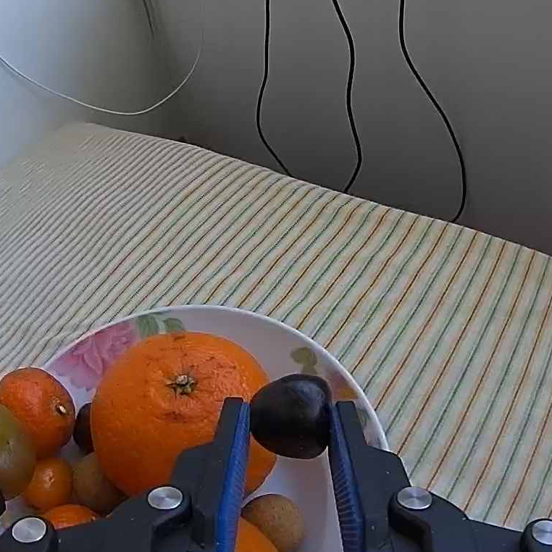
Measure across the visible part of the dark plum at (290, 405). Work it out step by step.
Real span: about 2.4 cm
Endpoints: (290, 374), (290, 458)
Span in pixels = 458 - 374 = 84 px
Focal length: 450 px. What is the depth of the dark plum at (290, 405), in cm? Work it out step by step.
Depth = focal length * real span / span in pixels = 450 * 2.4 / 84 = 12.9 cm
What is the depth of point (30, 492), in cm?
15.2
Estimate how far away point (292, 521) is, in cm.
14.8
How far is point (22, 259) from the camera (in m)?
0.31
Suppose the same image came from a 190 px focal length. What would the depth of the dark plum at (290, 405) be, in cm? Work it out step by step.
Depth = focal length * real span / span in pixels = 190 * 2.4 / 84 = 5.4 cm
